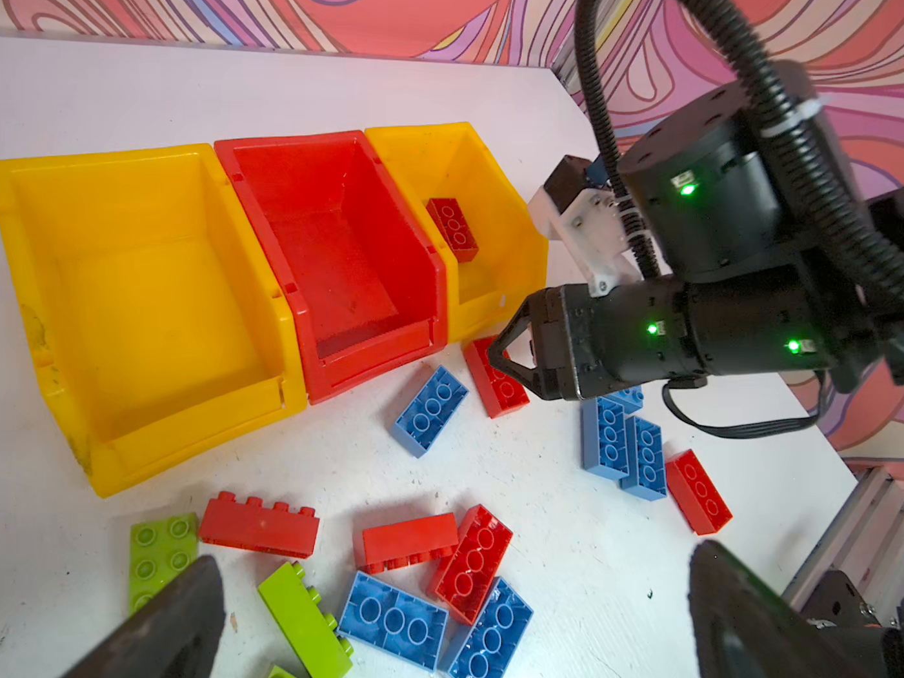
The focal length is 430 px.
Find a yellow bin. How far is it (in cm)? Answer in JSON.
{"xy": [160, 330], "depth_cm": 30.8}
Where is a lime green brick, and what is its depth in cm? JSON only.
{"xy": [160, 542], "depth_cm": 24.1}
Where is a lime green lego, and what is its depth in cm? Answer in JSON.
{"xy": [306, 626], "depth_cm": 23.8}
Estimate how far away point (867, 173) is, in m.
0.51
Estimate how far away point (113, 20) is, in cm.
43.5
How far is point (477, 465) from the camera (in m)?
0.35
